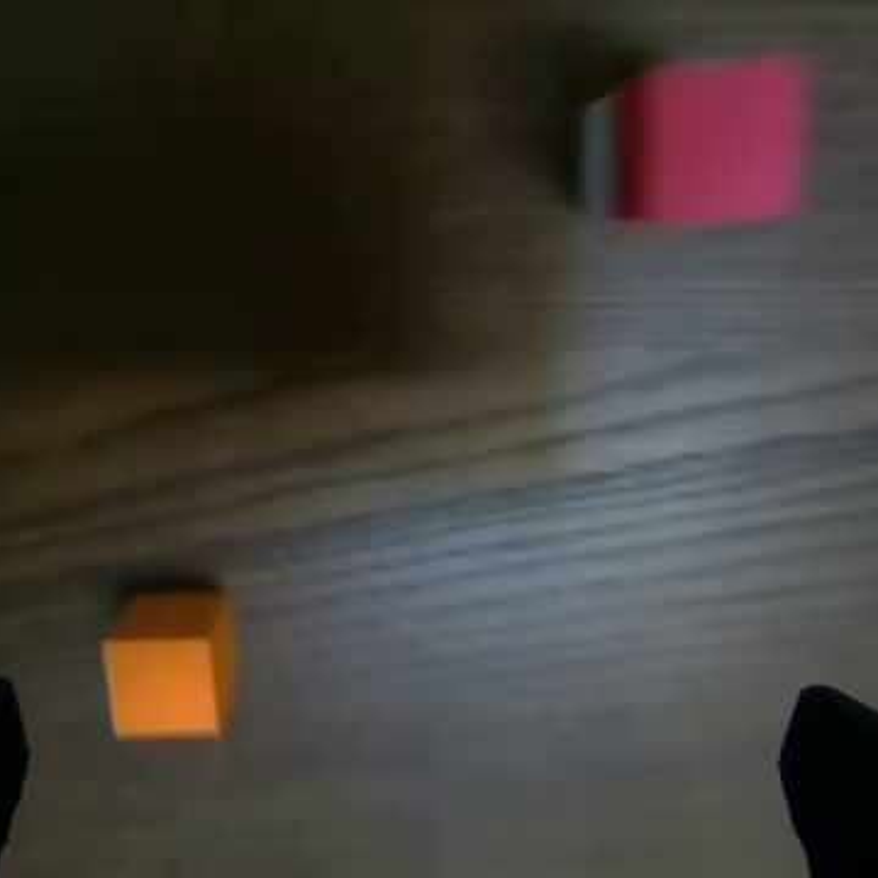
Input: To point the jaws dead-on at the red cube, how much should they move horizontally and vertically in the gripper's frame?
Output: Slide 4.9 centimeters right and 6.0 centimeters up.
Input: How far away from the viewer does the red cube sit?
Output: The depth is 13.8 centimeters.
